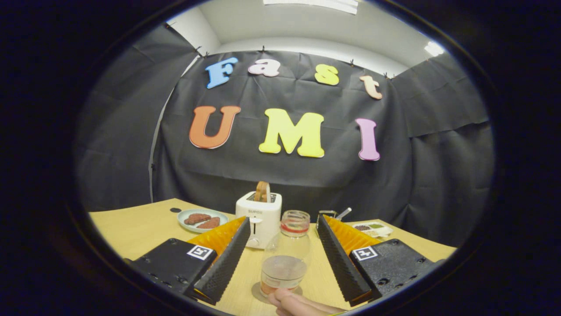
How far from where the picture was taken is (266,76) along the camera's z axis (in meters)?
0.801

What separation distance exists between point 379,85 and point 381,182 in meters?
0.920

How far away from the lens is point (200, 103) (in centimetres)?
75.7

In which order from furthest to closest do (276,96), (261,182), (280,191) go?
(276,96), (280,191), (261,182)

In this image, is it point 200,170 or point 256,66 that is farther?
point 256,66

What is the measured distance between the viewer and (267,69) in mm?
811

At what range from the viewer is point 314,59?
2.791 feet

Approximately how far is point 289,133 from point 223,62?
934 millimetres

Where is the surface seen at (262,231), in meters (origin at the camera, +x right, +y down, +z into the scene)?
(-0.054, 0.189, 0.312)

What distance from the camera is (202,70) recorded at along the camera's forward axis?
774 millimetres

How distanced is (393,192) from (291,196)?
0.683 m

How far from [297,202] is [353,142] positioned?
1.590 ft

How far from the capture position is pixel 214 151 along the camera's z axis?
2.319 feet

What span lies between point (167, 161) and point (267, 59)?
111.1 centimetres

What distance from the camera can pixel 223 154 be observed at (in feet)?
2.318

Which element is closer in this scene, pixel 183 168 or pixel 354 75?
pixel 183 168

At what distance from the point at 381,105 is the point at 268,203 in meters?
1.049

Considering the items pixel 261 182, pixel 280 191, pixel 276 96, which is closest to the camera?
pixel 261 182

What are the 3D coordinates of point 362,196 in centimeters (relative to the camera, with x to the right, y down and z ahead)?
(43.8, 21.8, 71.3)

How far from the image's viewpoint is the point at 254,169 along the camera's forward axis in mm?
700

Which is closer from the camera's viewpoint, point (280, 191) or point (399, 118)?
point (280, 191)

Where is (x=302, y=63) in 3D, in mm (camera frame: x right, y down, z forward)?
(133, -870, 833)

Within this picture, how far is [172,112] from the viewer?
710 mm
